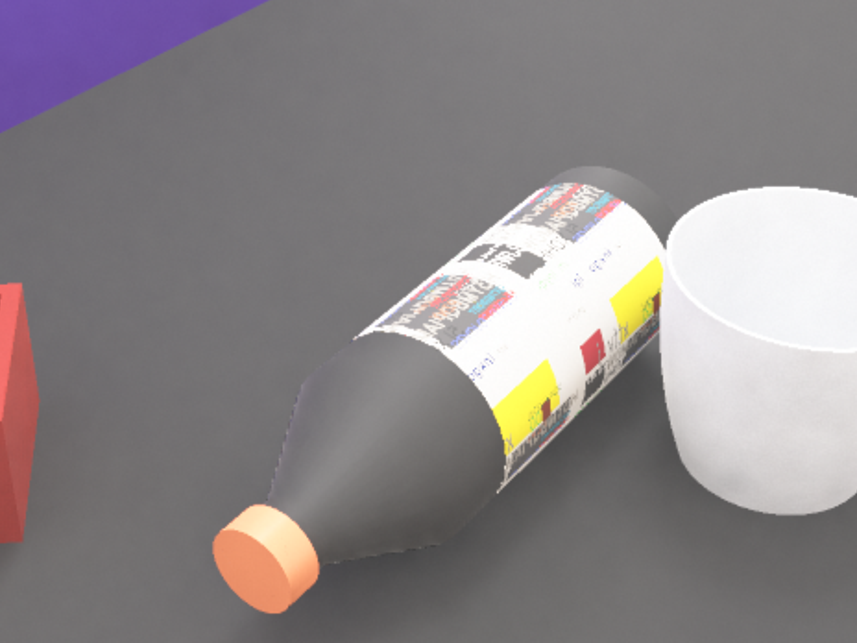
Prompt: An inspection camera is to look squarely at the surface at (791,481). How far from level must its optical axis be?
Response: 14°.

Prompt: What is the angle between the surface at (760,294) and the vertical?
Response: 9°.

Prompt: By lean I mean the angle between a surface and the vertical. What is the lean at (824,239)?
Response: 3°.

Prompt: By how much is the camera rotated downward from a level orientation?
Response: 37°.

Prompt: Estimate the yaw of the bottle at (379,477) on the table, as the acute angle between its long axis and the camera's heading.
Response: 34°.

